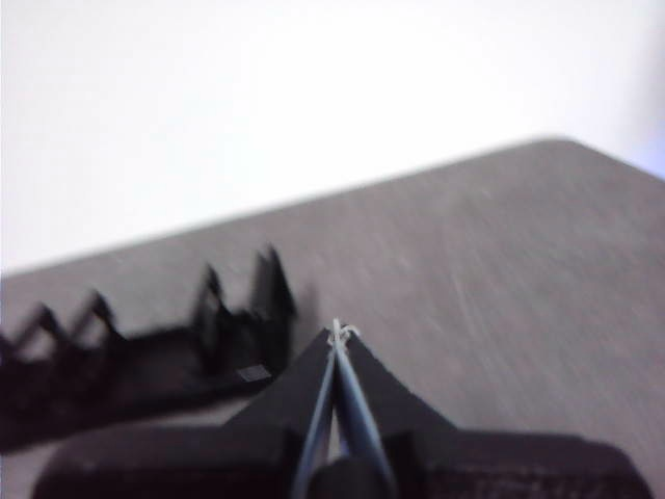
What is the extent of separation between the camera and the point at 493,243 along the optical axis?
526mm

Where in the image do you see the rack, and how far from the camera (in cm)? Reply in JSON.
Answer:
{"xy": [126, 364], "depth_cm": 46.4}

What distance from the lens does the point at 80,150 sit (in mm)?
694

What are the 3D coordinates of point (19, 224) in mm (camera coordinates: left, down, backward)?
(504, -38, -737)

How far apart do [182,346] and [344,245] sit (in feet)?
0.77

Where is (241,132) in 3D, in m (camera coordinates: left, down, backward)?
(0.151, -0.176, -0.715)

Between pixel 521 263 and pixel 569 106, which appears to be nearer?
pixel 521 263

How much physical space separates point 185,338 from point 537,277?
1.166ft

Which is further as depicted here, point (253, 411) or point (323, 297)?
point (323, 297)

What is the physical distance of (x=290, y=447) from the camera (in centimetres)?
6.4

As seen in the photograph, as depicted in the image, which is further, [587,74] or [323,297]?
[587,74]

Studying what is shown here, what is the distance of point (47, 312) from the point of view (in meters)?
0.47

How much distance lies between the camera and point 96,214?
0.75 metres

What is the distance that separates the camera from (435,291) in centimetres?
46.8

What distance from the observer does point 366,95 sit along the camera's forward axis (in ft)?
2.33

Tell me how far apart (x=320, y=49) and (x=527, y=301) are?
18.09 inches

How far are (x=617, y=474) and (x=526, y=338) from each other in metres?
0.35

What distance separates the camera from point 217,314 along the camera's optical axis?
1.551 feet
